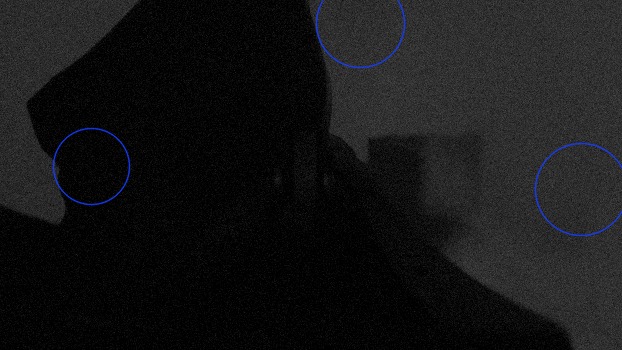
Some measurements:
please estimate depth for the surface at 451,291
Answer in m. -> Roughly 0.052 m
